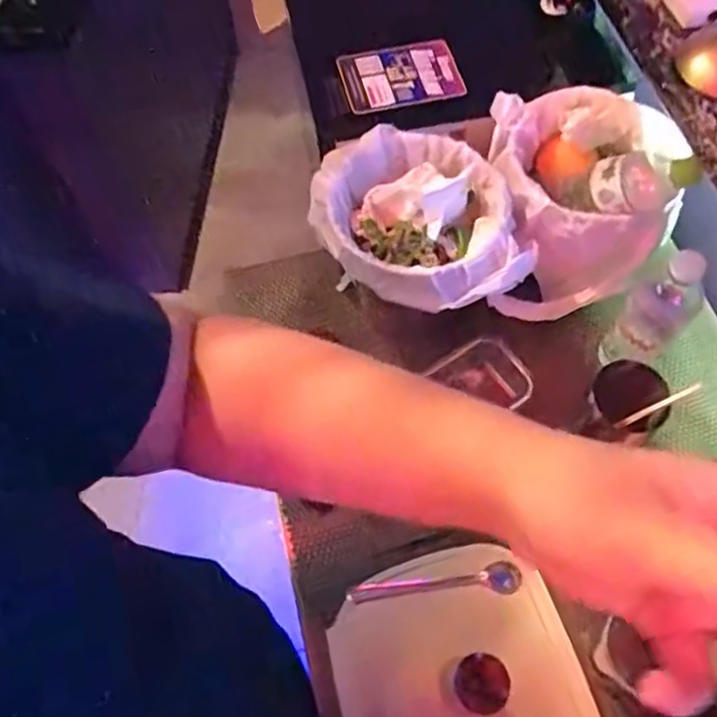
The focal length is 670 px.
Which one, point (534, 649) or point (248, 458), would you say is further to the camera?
point (534, 649)

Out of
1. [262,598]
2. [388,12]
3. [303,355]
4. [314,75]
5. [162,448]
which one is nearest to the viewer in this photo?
[303,355]

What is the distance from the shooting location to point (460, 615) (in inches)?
27.57

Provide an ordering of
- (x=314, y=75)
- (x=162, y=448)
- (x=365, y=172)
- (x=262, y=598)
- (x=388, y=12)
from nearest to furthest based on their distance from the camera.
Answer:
(x=162, y=448), (x=262, y=598), (x=365, y=172), (x=388, y=12), (x=314, y=75)

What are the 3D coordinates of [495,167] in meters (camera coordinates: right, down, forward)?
(0.164, -0.228, 0.769)

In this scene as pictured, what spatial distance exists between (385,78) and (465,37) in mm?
374

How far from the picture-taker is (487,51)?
44.11 inches

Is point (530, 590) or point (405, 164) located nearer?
point (530, 590)

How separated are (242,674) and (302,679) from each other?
2.28 inches

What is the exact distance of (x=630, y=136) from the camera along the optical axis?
0.765m

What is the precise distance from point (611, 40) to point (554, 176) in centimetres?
22.9

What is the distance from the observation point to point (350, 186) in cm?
76.3

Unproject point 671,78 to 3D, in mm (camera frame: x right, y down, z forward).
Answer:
(335, -300, 676)

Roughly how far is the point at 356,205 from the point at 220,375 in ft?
1.384

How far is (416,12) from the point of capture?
104.0 cm

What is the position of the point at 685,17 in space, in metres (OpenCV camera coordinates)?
(0.380, -0.397, 0.731)

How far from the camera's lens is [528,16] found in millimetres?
1068

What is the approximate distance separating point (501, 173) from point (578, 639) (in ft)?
1.692

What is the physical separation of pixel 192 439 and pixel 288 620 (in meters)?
0.354

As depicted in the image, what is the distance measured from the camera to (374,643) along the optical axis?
69.5 cm

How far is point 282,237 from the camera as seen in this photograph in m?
1.920

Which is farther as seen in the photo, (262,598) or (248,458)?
(262,598)

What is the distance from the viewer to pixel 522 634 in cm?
68.6
